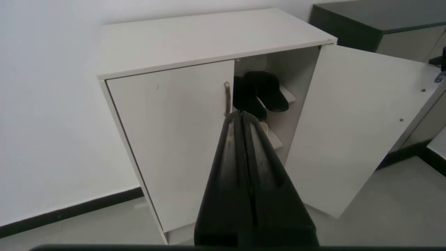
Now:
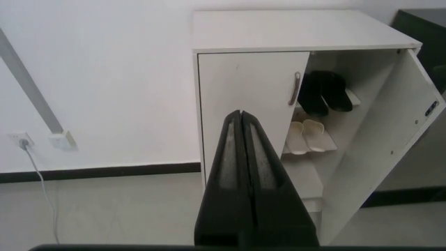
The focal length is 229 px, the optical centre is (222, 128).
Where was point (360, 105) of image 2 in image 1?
[296, 101]
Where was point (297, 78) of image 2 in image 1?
[227, 87]
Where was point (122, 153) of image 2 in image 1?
[53, 194]
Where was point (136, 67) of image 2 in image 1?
[46, 96]
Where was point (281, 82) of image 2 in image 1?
[210, 95]
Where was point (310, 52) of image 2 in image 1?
[235, 60]
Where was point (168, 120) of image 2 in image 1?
[101, 148]
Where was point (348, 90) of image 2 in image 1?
[282, 88]
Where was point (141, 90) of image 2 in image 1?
[59, 121]
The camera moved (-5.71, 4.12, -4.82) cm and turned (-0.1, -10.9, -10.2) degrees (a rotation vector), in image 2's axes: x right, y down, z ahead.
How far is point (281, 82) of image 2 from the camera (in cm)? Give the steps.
Same point in image 1: (210, 95)
Lens distortion: small
Without the rotation = (210, 95) rotated by (0.1, 10.9, 10.2) degrees = (260, 97)
Parallax in x = 260 - 281 = -21 px
Pixels from centre = 260 - 222 = 38 px
Depth = (focal length * move right - pixels from centre * move ahead) / parallax = (229 * (-5.71) - 38 * (-4.82)) / (-21) = (-1307.59 - (-183.16)) / (-21) = -1124.43 / (-21) = 53.5 cm
